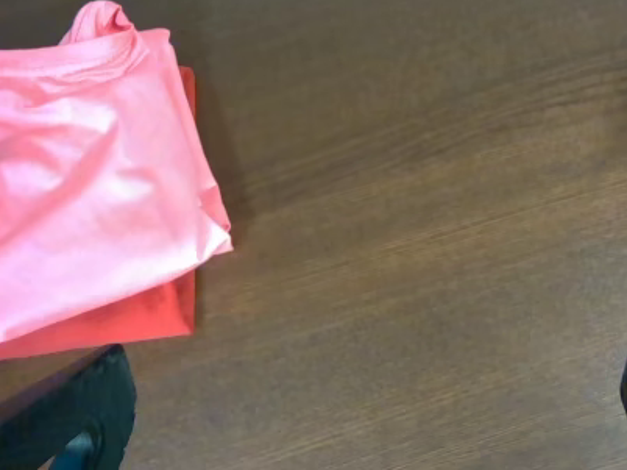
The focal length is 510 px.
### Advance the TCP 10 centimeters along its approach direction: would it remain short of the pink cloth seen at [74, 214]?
Yes.

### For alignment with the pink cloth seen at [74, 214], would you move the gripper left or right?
Left.

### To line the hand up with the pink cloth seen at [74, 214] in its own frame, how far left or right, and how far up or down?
19.4 centimeters to the left, 8.1 centimeters down.

